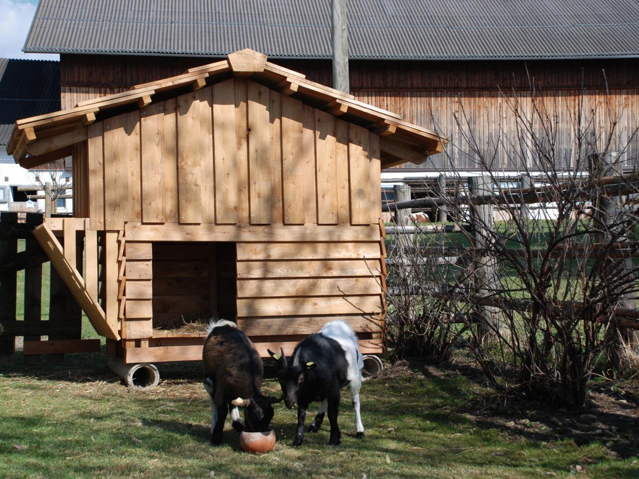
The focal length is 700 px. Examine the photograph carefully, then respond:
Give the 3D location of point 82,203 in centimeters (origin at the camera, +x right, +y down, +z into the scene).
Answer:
(-302, -46, 895)

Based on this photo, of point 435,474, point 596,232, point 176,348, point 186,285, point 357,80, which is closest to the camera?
point 435,474

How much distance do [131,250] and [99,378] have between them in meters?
1.97

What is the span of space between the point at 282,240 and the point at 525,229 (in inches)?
128

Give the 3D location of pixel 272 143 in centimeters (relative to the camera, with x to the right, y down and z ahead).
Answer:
(-60, -123, 900)

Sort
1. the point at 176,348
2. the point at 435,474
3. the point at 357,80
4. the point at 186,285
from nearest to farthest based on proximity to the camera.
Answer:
1. the point at 435,474
2. the point at 176,348
3. the point at 186,285
4. the point at 357,80

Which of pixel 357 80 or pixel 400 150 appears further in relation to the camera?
pixel 357 80

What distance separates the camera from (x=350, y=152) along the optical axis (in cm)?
926

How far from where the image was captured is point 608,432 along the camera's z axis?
605cm

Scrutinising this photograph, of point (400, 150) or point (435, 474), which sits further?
point (400, 150)

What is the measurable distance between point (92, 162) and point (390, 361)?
15.6ft

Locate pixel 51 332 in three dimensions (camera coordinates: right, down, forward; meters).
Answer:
(-3.80, 1.33, 9.96)

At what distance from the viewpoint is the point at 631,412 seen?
6.41m

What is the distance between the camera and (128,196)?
27.6 feet

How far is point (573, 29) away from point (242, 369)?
26463 millimetres

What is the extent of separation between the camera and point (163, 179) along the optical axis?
8.57 metres

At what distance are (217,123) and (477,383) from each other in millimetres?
4452

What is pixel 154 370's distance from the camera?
870 cm

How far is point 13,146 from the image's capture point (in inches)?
349

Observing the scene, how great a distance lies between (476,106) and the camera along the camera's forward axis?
26.7 metres

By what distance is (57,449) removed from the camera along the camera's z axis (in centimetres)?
576

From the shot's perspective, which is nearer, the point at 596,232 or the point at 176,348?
the point at 596,232

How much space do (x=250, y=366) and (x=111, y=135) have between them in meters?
3.65
